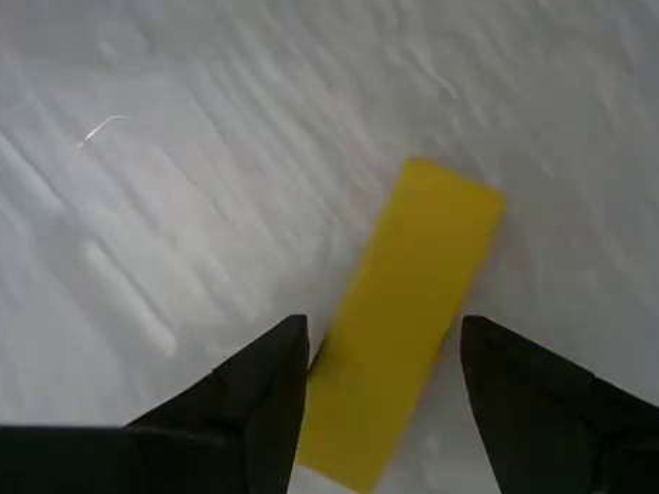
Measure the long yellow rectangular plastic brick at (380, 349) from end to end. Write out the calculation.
Actual size ≈ 7.5 cm
Edges: (322, 473), (462, 176)
Size in the image = √((462 - 322)² + (473 - 176)²) = 328 px
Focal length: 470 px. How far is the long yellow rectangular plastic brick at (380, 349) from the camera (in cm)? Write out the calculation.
Depth = focal length × actual size / size in the image = 470 × 7.5 / 328 = 10.7 cm
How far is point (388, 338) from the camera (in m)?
0.11
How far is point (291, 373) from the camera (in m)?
0.09
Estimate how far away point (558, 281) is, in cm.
12.0
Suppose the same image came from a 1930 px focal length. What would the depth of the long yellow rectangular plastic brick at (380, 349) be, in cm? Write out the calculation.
Depth = focal length × actual size / size in the image = 1930 × 7.5 / 328 = 44.1 cm
